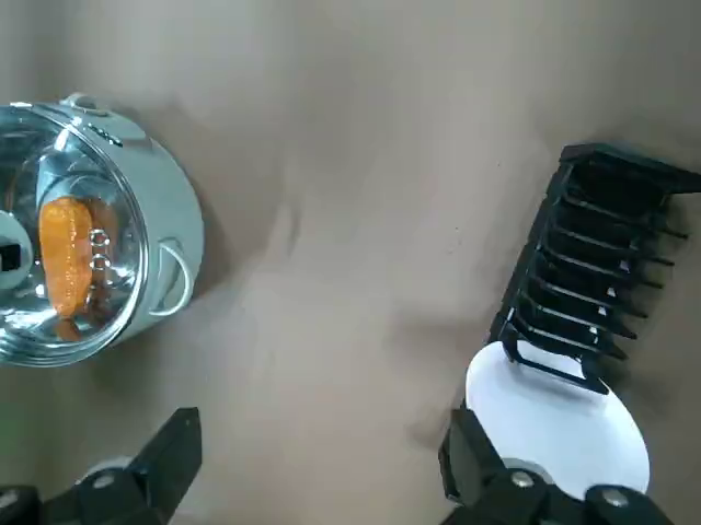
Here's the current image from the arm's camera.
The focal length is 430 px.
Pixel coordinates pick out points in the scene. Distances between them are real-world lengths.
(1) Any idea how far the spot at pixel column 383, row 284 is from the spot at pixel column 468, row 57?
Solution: 0.262 metres
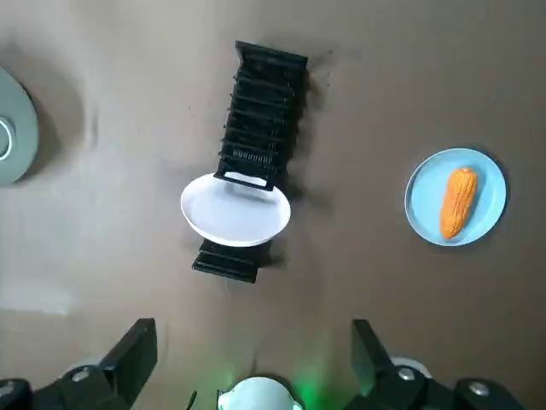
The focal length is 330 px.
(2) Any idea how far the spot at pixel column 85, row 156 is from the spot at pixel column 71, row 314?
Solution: 0.351 metres
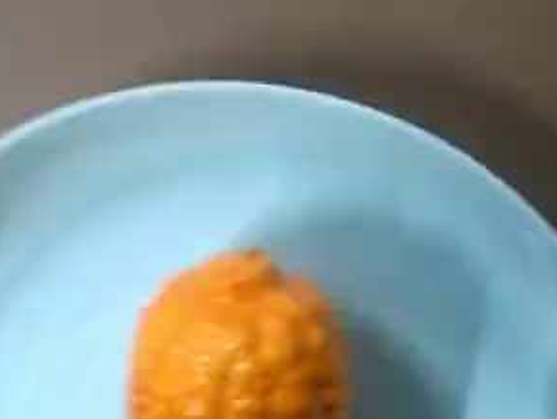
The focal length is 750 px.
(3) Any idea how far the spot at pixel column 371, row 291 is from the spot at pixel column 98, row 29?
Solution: 0.083 metres
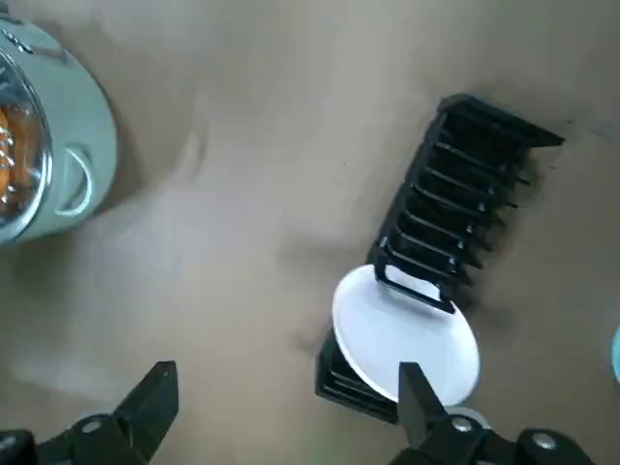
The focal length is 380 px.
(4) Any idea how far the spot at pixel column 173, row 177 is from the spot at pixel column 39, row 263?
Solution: 0.250 metres
